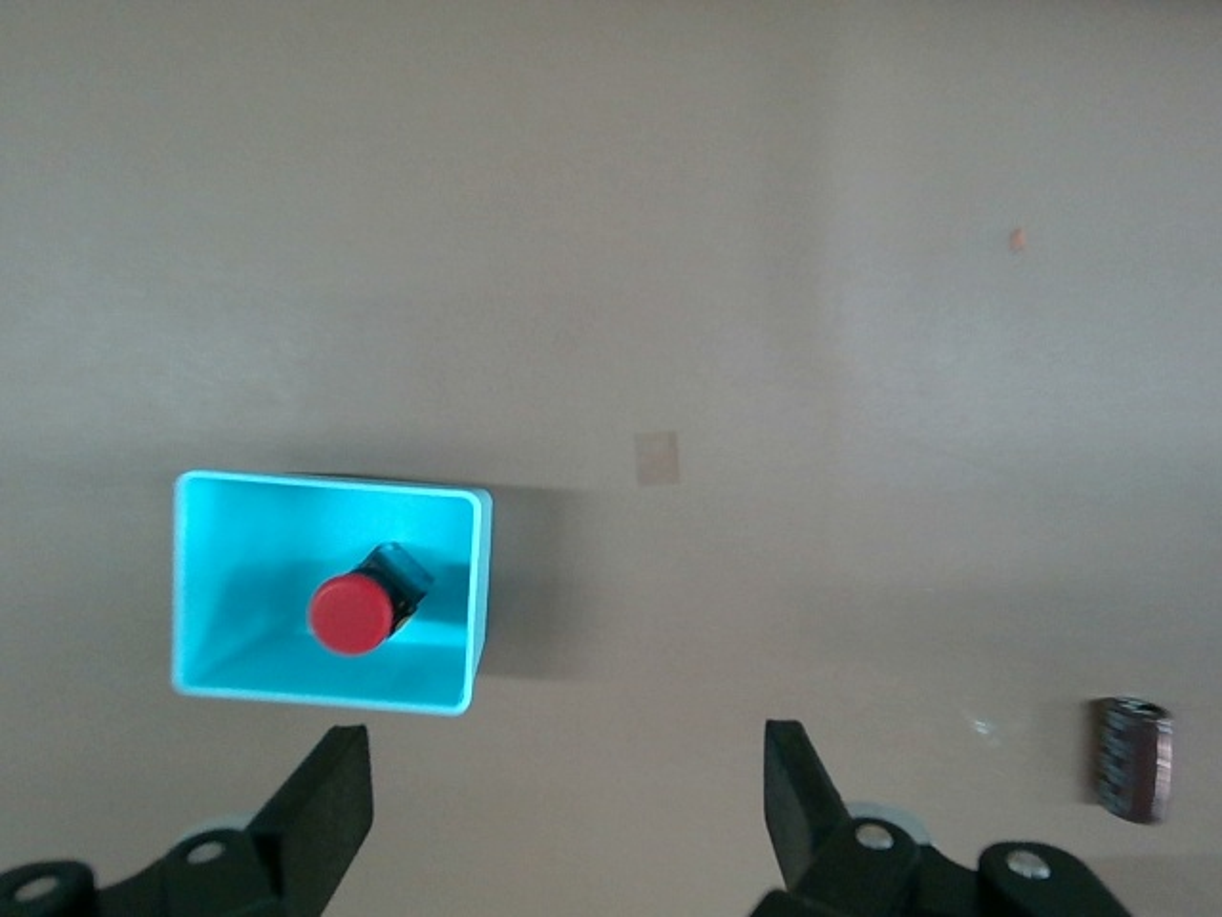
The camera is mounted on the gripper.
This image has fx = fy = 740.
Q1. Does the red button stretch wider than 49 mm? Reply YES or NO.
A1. NO

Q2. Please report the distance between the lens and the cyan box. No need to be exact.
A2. Roughly 401 mm from the viewpoint.

